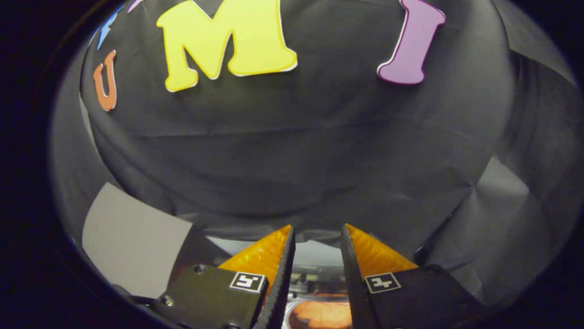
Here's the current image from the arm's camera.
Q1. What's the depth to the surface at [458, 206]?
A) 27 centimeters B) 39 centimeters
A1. B

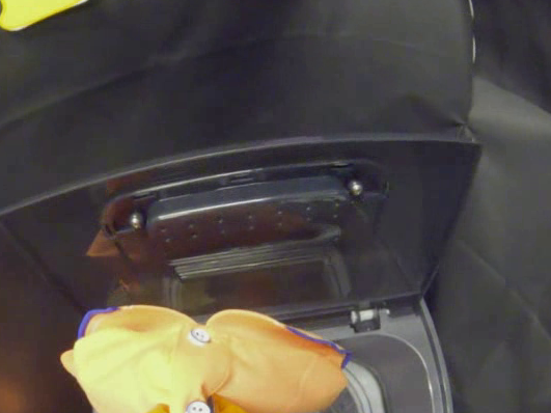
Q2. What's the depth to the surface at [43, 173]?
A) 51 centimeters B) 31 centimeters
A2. A

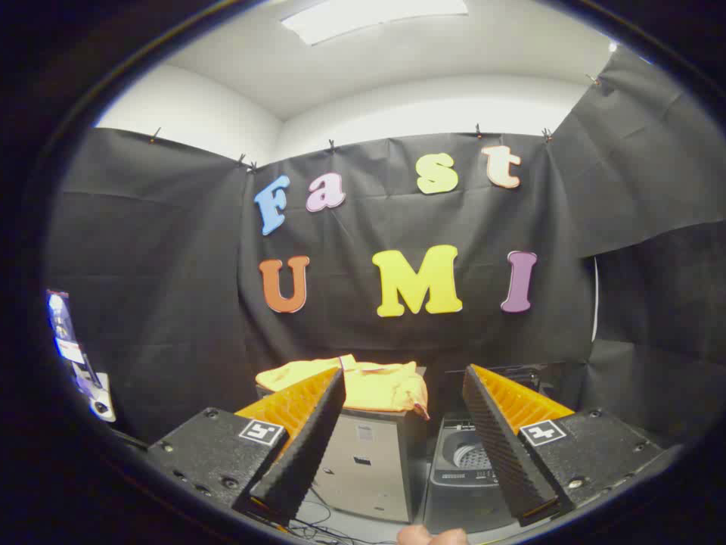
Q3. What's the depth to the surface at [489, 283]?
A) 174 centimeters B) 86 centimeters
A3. B

